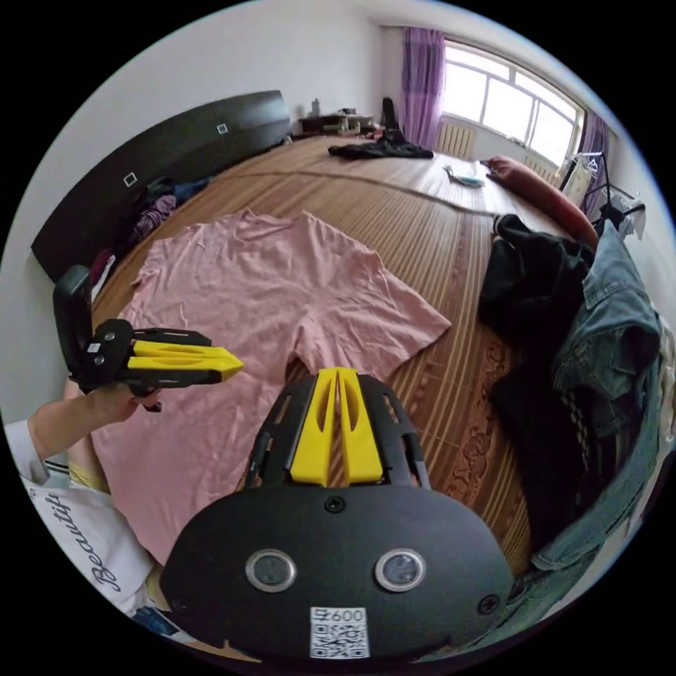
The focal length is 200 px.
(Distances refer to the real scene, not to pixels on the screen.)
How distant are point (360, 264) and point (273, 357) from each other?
10.95 inches

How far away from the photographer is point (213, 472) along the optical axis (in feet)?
0.889

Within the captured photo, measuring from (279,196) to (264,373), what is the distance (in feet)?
2.381

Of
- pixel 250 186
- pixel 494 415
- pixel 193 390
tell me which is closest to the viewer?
pixel 494 415

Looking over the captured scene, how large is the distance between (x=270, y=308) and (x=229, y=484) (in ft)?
1.167

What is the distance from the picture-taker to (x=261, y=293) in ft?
1.406

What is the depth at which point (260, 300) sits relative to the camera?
0.421 m

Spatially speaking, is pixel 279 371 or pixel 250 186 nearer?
pixel 279 371

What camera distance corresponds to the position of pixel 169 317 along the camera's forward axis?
42.9cm

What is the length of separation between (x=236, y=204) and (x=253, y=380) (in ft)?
2.646

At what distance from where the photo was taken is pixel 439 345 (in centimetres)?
33.2

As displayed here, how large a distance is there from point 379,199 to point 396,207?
0.079 m

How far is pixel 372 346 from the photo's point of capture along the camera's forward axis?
1.141ft

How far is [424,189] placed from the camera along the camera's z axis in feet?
2.017

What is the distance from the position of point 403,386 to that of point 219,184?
153.8cm

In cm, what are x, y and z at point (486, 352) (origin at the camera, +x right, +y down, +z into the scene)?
(27.9, 1.0, 31.1)

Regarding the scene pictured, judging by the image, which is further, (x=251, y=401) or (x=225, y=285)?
(x=225, y=285)

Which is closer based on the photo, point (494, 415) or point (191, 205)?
point (494, 415)

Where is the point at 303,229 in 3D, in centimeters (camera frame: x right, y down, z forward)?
(-9.8, -33.1, 50.1)

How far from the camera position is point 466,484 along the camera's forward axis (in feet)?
0.720

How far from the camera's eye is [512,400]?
239 mm

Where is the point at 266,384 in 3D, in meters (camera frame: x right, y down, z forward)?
(-0.128, 0.066, 0.338)

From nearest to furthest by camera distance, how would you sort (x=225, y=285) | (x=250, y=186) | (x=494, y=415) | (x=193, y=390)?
(x=494, y=415), (x=193, y=390), (x=225, y=285), (x=250, y=186)
